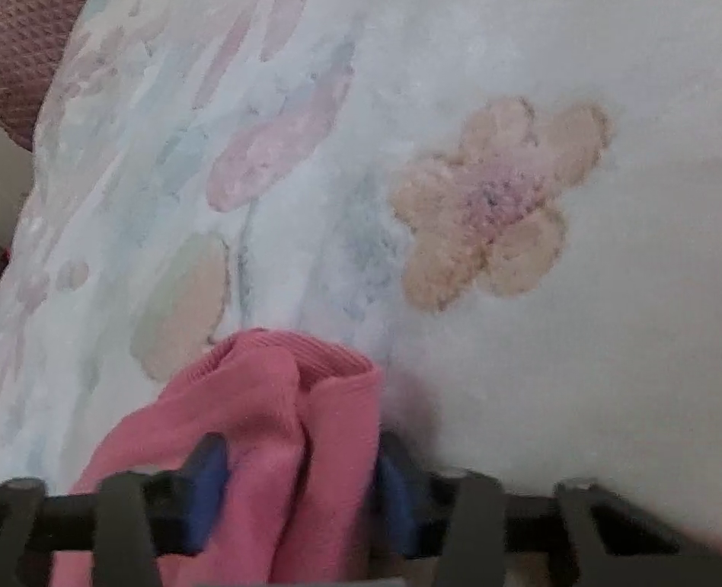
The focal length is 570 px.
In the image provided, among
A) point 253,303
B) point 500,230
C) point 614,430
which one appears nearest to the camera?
point 614,430

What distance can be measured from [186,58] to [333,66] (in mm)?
348

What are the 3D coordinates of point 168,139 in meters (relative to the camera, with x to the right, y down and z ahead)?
(-0.159, -0.131, 0.448)

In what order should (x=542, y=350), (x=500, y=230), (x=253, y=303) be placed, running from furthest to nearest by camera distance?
(x=253, y=303)
(x=500, y=230)
(x=542, y=350)

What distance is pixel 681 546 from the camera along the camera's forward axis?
68mm

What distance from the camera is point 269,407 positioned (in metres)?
0.131

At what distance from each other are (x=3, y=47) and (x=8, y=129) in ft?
1.080

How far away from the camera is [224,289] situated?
0.808ft

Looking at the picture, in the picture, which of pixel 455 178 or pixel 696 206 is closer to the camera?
pixel 696 206

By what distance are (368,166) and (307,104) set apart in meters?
0.081

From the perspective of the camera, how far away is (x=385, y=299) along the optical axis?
0.566ft

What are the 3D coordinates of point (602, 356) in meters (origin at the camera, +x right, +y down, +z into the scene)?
(0.052, 0.013, 0.114)

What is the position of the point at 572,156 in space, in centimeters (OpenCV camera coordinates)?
(5.6, -3.6, 14.1)

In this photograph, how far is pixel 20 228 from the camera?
1332mm

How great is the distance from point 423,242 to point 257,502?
0.092 m

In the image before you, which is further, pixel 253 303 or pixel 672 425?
pixel 253 303

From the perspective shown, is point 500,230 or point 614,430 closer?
point 614,430

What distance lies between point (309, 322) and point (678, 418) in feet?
0.418

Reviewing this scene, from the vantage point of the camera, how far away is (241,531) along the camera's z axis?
111mm

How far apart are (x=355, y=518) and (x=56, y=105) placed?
158.5 cm

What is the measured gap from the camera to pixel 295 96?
281 millimetres

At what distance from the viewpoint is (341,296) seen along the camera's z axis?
0.188m

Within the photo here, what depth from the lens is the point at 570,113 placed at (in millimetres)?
147
